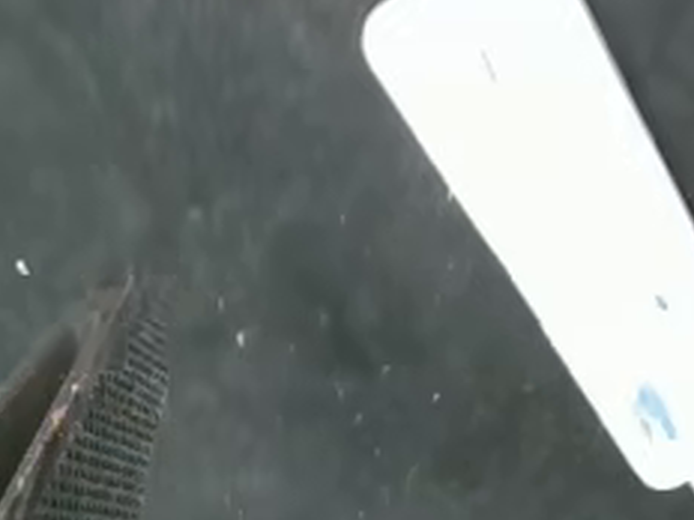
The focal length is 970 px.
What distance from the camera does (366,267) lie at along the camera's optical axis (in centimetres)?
19.7

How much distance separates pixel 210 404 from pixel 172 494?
2.3 centimetres

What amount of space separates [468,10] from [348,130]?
0.103 feet

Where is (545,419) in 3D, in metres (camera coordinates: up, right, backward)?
(-0.037, 0.046, -0.218)

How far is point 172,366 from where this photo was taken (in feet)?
0.65

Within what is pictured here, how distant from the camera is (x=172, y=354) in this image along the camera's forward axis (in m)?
0.20

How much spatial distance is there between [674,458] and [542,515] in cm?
3.5

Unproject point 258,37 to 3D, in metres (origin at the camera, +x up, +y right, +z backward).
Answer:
(0.039, -0.015, -0.177)

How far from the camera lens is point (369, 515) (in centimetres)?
21.9

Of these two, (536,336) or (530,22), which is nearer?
(530,22)

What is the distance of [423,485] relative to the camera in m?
0.22

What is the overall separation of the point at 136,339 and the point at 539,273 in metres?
0.10

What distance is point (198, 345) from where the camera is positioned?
0.647 ft

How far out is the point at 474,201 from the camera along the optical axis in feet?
0.62

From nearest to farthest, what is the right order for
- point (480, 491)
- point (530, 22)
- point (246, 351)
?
point (530, 22)
point (246, 351)
point (480, 491)

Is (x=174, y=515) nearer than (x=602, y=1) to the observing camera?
No

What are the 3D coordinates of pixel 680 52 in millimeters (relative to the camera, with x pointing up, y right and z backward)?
(41, 67, -190)

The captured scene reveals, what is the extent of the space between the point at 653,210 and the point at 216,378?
96 millimetres

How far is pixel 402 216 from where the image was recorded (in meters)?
0.19

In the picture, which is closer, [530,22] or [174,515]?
[530,22]

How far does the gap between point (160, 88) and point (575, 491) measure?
132 mm

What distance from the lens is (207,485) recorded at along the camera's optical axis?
21.0 cm

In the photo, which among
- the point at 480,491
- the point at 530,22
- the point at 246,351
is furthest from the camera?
the point at 480,491
